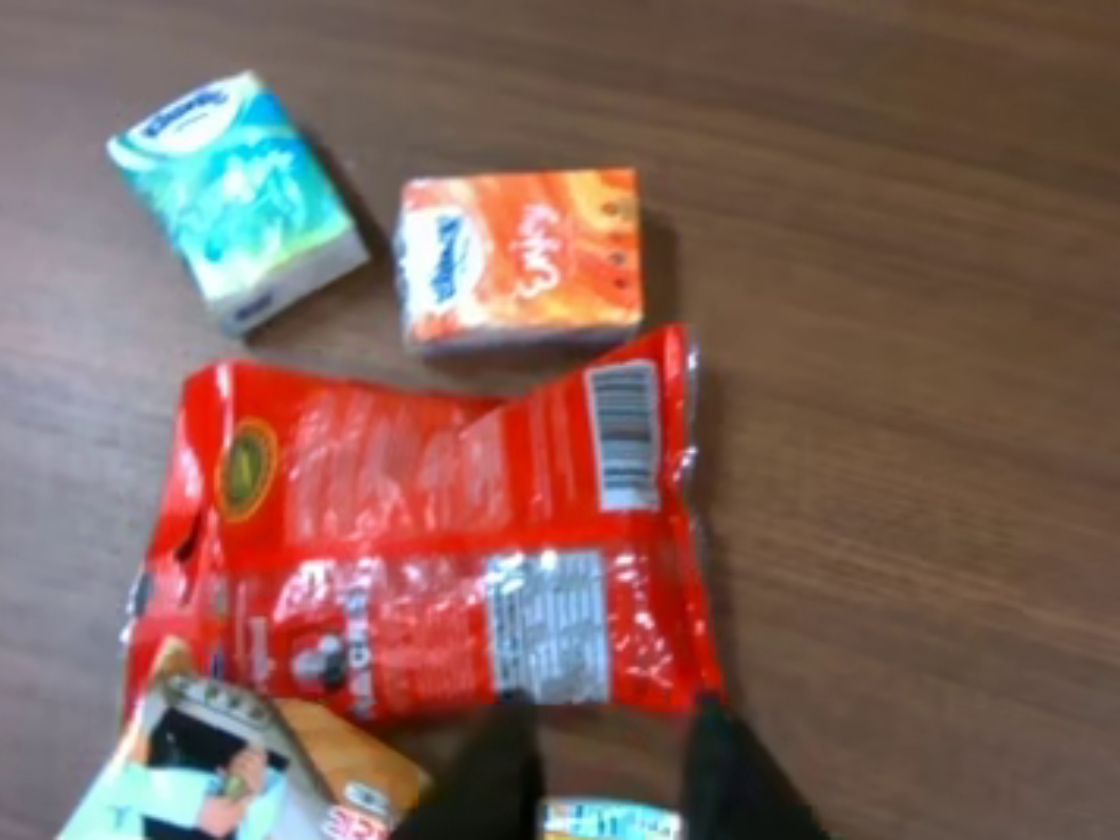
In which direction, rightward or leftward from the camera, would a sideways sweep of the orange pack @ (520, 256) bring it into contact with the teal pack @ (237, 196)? Leftward.
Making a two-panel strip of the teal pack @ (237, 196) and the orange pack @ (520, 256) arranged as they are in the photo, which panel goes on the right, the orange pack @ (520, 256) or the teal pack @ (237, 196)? The orange pack.
